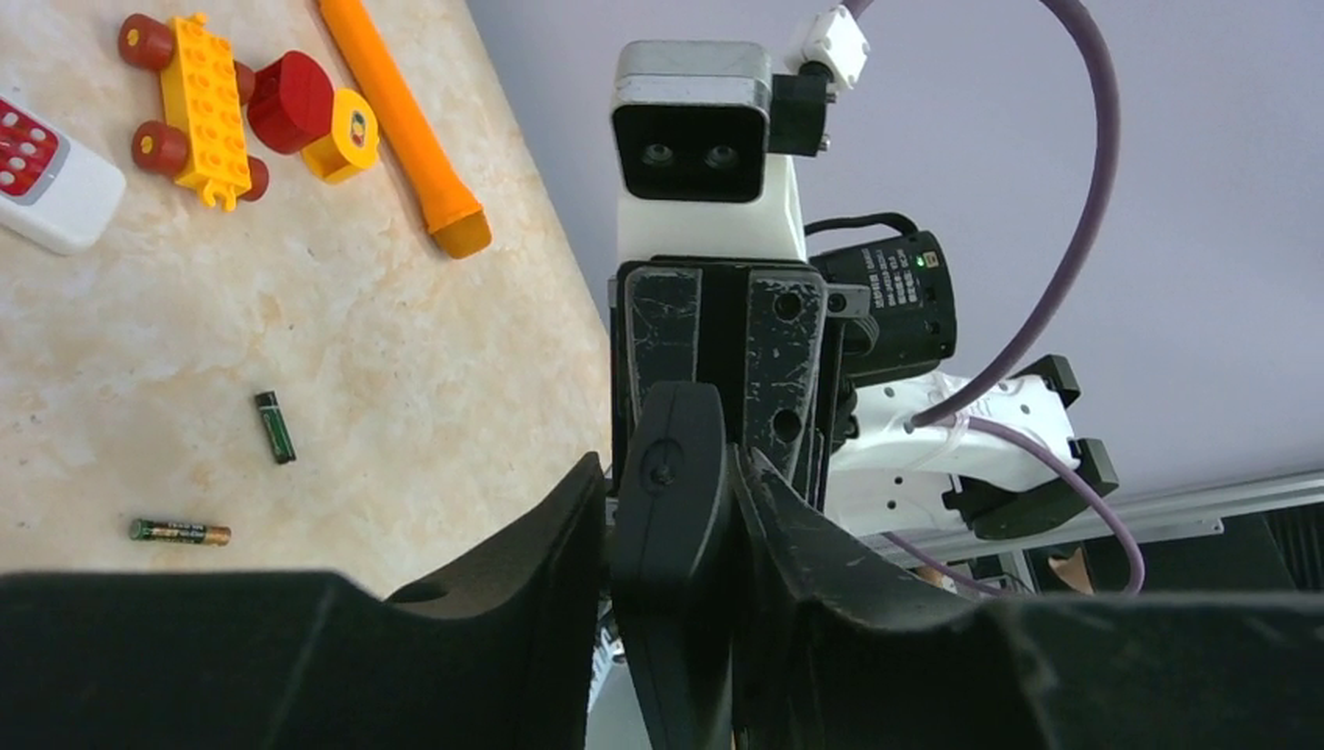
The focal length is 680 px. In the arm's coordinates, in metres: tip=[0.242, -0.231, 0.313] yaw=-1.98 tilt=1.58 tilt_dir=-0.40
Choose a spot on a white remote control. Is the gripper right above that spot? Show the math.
White remote control: at (61, 186)
Spot straight below the gripper: left of the picture
Offset right in the picture ≈ -0.092 m (measured in the arm's xy plane; from this camera angle, the point appears right of the landing spot)
Offset up in the picture ≈ 0.186 m
Picture right, in the arm's axes = (cos(yaw), sin(yaw)) = (cos(-1.98), sin(-1.98)) = (-0.398, -0.917)
Picture up, in the arm's axes = (-sin(yaw), cos(yaw)) = (0.917, -0.398)
Move = offset right × picture right + offset up × picture up = -0.092 × (-0.398, -0.917) + 0.186 × (0.917, -0.398) = (0.207, 0.010) m
Goal = tip + move = (0.242, -0.231) + (0.207, 0.010) = (0.449, -0.221) m
Distance to move = √(0.207² + 0.010²) = 0.207 m
Lined up (within 0.02 m)? 0.207 ≥ 0.02, so no
